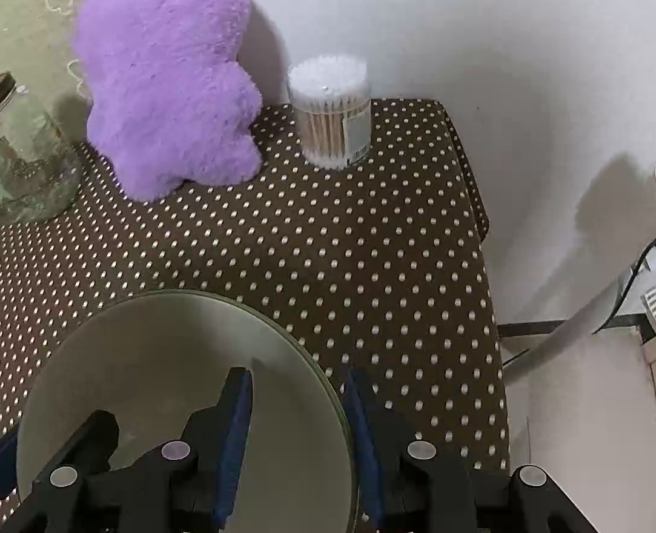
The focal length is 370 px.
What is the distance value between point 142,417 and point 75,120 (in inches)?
14.23

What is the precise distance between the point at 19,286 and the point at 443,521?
348mm

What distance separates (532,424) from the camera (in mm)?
784

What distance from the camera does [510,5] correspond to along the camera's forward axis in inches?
9.15

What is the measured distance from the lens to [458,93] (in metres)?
0.321

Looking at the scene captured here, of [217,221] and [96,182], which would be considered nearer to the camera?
[217,221]

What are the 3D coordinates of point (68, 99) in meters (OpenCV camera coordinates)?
(-0.271, -0.184, 0.299)

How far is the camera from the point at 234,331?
119 millimetres

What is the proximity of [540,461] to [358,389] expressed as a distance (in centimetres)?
93.9

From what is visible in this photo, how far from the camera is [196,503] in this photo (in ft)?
0.200

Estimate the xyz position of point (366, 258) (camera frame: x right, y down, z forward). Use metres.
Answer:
(0.024, -0.005, 0.230)

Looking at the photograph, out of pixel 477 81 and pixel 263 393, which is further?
pixel 477 81

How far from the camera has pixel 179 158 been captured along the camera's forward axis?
231 mm

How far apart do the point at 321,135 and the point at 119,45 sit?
153 millimetres

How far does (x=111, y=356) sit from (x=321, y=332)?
4.56 inches

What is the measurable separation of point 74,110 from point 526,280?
0.753 meters

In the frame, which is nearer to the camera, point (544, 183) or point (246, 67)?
point (246, 67)

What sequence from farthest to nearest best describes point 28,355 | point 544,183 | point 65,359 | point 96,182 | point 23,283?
point 544,183 > point 96,182 > point 23,283 > point 28,355 > point 65,359

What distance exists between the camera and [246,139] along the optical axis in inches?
9.76

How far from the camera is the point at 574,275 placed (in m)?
0.621

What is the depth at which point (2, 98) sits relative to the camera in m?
0.182

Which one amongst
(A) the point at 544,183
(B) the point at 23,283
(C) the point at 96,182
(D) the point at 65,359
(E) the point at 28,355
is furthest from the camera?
(A) the point at 544,183

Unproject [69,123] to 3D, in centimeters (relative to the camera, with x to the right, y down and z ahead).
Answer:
(-28.5, -16.7, 32.4)
